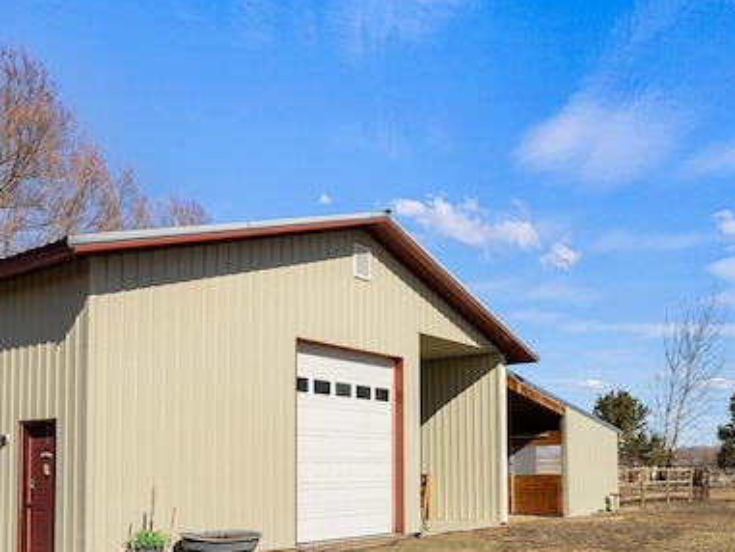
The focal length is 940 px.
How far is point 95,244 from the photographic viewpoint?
40.7ft

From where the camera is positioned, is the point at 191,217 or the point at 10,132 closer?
the point at 10,132

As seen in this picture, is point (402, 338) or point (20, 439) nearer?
point (20, 439)

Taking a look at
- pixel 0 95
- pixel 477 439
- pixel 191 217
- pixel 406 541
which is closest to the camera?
pixel 406 541

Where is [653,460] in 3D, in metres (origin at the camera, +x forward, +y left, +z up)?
(45.32, -13.95, -9.00)

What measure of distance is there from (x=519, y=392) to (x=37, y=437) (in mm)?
13139

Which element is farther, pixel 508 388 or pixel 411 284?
pixel 508 388

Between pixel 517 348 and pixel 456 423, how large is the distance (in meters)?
2.41

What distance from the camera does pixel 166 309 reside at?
14.0 m

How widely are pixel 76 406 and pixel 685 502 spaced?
985 inches

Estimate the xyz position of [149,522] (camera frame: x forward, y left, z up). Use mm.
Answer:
(13218, 3081, -3481)

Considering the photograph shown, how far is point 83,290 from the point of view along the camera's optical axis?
12942mm

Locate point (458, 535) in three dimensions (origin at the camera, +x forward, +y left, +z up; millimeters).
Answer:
(19139, -1870, -5351)

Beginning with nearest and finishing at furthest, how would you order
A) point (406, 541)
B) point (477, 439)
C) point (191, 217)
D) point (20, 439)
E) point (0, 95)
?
1. point (20, 439)
2. point (406, 541)
3. point (477, 439)
4. point (0, 95)
5. point (191, 217)

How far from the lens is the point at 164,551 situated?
519 inches

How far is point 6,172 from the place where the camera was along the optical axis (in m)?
27.5

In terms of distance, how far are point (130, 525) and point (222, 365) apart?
114 inches

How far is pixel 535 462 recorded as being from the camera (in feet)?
83.4

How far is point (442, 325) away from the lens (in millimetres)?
20538

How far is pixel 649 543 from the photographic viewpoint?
56.6 feet

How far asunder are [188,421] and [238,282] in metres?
2.45

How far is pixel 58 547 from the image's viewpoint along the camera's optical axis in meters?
12.8

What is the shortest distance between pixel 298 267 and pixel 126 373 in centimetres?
424
